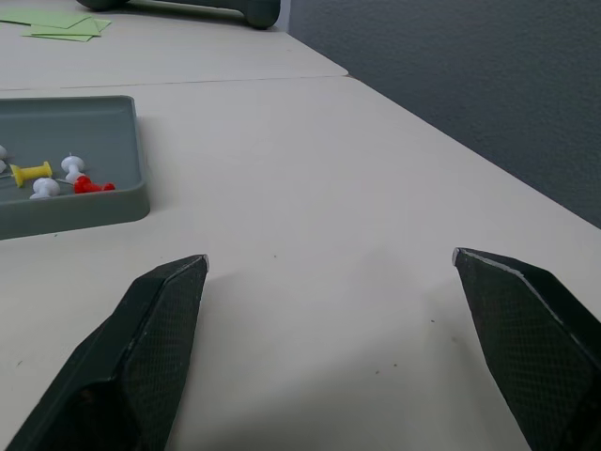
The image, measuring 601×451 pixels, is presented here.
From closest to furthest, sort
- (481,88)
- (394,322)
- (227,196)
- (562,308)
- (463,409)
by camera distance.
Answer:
(562,308) < (463,409) < (394,322) < (227,196) < (481,88)

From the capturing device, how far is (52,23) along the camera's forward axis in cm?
36.5

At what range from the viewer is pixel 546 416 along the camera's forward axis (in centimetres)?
6.5

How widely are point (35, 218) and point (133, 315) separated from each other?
86 mm

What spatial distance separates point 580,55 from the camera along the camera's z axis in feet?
1.24

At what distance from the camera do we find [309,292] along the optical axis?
119 millimetres

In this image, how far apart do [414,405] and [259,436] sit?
3.9cm

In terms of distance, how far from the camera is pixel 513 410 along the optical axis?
0.244 feet

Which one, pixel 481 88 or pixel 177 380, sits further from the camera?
pixel 481 88

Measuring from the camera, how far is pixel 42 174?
0.15 metres

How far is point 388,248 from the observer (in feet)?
0.46

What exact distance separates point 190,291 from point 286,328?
0.03m

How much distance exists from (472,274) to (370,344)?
3.4 cm

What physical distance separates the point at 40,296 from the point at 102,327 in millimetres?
59

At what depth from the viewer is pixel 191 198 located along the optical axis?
6.10 inches

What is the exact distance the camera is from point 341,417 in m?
0.09

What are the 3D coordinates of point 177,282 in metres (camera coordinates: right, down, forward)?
(-0.025, 0.012, 0.078)

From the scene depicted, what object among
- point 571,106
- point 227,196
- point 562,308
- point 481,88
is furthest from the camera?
point 481,88

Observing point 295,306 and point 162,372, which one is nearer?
point 162,372

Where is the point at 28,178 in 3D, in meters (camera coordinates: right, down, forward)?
(-0.108, -0.019, 0.148)

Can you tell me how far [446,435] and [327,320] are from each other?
4.1cm

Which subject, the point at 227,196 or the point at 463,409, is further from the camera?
the point at 227,196

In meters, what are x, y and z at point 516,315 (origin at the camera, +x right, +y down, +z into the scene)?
(0.044, 0.018, 0.073)
